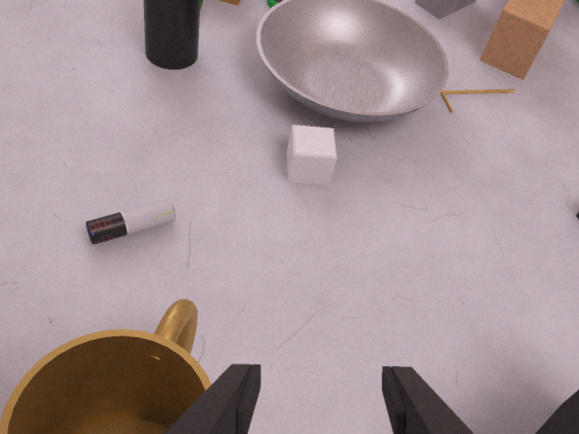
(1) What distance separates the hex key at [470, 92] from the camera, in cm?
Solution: 52.3 centimeters
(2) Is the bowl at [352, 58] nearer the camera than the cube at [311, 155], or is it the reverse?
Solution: The cube
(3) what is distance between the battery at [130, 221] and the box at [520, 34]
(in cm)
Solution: 35.3 centimeters
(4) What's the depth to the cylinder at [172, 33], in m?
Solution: 0.462 meters
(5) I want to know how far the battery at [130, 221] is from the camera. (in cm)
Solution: 37.8 centimeters
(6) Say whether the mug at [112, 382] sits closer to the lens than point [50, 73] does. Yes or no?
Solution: Yes
